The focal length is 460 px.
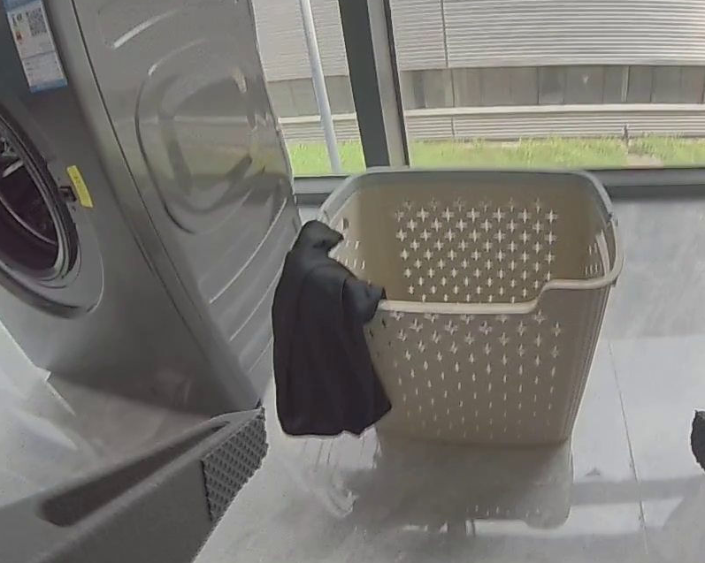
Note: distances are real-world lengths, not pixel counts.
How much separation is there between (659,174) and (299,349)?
107.4 cm

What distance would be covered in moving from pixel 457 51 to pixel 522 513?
98.3cm

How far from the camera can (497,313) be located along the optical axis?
476mm

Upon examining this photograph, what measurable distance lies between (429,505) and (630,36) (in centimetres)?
107.7

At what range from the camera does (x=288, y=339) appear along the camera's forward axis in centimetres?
55.2

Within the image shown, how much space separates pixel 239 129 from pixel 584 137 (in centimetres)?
87.8

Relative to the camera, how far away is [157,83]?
21.28 inches

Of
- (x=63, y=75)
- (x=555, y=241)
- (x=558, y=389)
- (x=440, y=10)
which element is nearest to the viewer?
(x=63, y=75)

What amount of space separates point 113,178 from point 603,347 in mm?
798

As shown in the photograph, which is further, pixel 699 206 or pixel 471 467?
pixel 699 206

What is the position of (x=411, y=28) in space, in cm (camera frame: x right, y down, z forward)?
(12.4, -60.8, 99.9)

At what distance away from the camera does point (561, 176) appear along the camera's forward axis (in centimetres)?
59.2

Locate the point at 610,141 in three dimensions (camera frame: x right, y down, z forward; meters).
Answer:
(0.682, -0.359, 1.053)

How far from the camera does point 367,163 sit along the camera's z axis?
112.9 cm

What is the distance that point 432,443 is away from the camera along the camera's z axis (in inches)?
28.12

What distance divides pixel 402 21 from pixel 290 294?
0.81 meters

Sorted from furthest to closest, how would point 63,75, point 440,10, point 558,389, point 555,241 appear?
point 440,10 → point 555,241 → point 558,389 → point 63,75

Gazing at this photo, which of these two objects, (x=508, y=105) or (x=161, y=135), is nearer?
(x=161, y=135)

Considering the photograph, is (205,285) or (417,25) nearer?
(205,285)

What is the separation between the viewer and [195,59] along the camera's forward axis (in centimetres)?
59.9

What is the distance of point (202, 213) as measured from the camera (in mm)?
660

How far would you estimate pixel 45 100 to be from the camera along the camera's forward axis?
17.87 inches

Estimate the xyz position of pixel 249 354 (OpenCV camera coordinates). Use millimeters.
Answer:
(-175, 125, 799)
